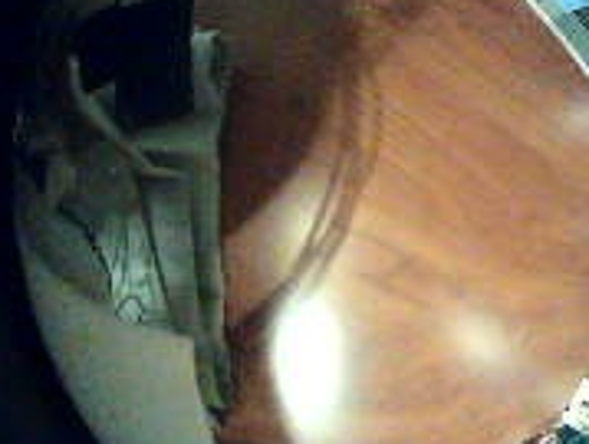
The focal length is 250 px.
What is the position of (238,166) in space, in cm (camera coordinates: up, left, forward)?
(3.1, 3.5, 16.1)

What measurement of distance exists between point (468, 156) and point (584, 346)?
1.416 ft

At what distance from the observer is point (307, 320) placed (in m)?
0.18

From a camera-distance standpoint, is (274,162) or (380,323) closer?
(274,162)

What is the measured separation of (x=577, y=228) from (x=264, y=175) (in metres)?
0.32

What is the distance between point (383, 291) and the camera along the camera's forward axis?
176 millimetres

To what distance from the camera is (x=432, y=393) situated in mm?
208

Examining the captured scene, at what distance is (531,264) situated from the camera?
0.16 m

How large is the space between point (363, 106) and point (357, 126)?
1.3cm

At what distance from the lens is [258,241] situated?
0.17 meters

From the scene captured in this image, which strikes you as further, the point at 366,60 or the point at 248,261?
the point at 248,261

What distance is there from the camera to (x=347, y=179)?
15.7 centimetres

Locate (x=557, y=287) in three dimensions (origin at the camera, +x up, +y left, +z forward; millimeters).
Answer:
(-99, -274, 170)

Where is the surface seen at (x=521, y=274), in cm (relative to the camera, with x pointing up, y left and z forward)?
(-6.4, -20.0, 16.7)

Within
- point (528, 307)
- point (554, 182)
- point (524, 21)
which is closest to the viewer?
point (524, 21)

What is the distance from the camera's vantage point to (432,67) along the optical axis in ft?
0.43

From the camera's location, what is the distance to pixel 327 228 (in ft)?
0.55

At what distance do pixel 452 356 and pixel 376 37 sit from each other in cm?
27.6

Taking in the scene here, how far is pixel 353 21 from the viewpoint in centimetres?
13.0

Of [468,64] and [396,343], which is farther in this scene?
[396,343]

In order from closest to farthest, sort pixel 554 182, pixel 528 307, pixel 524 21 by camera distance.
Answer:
pixel 524 21 → pixel 554 182 → pixel 528 307

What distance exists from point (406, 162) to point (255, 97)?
4.09 inches

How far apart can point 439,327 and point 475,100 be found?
0.19m
